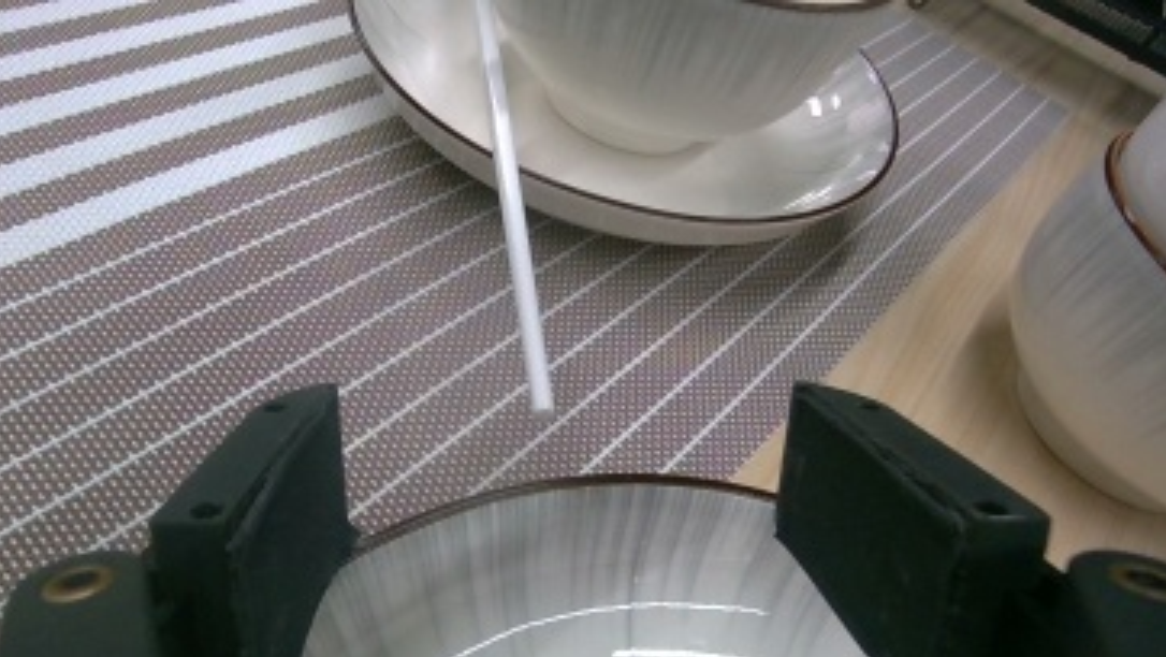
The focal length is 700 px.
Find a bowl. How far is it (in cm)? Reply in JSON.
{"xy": [1096, 288], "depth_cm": 16.0}
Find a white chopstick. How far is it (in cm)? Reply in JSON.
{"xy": [504, 136], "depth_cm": 16.9}
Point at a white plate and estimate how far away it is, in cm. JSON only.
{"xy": [587, 629], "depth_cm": 12.5}
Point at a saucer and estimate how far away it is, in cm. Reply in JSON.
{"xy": [735, 191], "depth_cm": 22.4}
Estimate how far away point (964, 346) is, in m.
0.218
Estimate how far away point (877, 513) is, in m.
0.078
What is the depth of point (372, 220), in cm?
19.7
